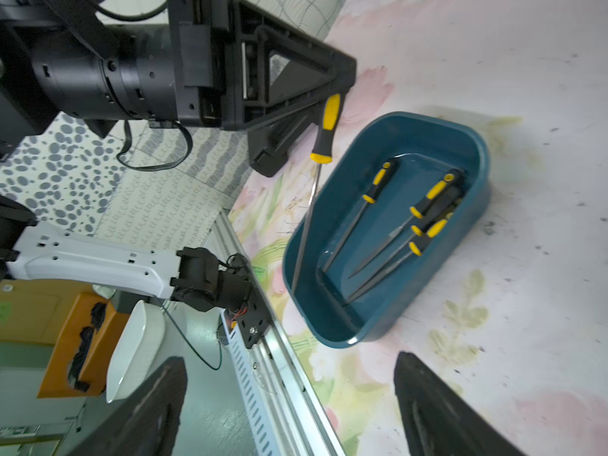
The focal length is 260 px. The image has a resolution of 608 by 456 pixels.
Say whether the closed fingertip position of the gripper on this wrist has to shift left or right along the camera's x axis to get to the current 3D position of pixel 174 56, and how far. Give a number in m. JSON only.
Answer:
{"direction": "left", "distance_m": 0.063}

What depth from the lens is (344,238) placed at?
376 mm

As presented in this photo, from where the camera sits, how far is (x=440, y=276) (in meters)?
0.28

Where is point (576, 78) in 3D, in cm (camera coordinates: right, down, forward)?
(25.4, -13.0, 25.5)

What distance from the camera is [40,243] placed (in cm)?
31.1

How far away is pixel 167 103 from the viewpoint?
0.16m

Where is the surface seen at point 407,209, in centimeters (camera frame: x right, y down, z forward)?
(12.8, -2.2, 32.7)

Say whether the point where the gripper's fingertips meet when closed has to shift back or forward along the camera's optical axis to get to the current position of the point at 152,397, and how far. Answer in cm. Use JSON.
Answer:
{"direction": "back", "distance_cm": 2.6}

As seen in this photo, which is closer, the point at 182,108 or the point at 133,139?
the point at 182,108

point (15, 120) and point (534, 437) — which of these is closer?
point (15, 120)

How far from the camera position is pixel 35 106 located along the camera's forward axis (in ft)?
0.52

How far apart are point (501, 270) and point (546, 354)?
6.5 cm

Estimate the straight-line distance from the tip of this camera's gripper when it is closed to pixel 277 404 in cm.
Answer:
33.2

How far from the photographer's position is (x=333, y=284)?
0.37 meters

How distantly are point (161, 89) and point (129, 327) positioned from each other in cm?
83.5

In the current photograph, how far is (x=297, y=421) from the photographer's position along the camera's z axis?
342 mm

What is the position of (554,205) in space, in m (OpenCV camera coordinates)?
(0.216, -0.018, 0.236)

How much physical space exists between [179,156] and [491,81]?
24.41 inches

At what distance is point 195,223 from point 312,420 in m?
0.57

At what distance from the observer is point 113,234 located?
0.63 metres

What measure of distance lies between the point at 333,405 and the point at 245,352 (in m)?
0.20

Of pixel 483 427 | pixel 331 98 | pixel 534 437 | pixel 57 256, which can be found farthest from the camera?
pixel 57 256

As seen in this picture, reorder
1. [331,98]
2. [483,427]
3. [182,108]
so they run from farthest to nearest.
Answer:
[331,98], [182,108], [483,427]

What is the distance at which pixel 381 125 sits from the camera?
0.32 m

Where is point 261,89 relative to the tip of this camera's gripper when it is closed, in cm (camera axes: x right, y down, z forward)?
(-2.2, -13.2, 6.5)

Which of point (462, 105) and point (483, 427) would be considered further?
point (462, 105)

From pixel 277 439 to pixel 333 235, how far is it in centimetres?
27.1
